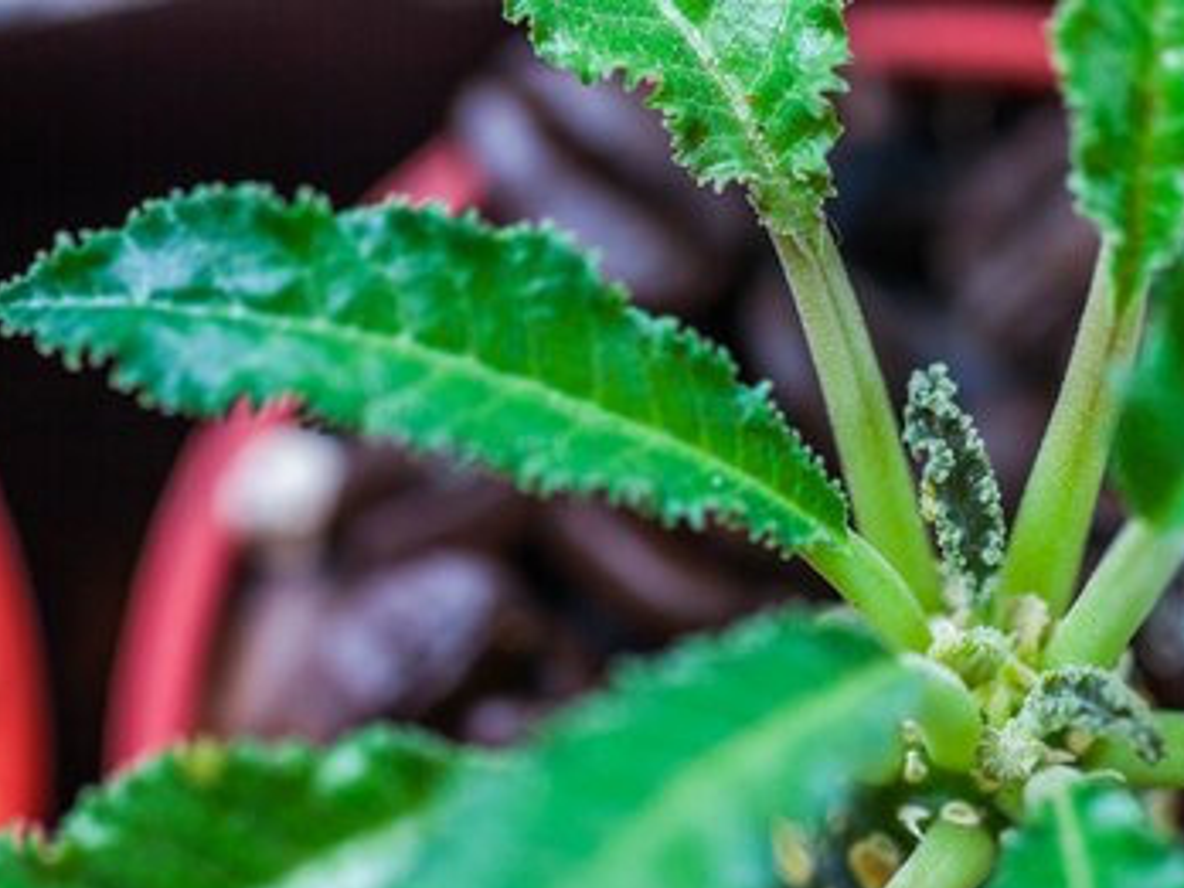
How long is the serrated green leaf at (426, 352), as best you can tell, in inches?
That's around 1.4 in.
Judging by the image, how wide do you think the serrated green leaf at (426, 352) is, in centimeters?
It measures about 1.0 cm.
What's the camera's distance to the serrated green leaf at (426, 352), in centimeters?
The depth is 17.7 cm.
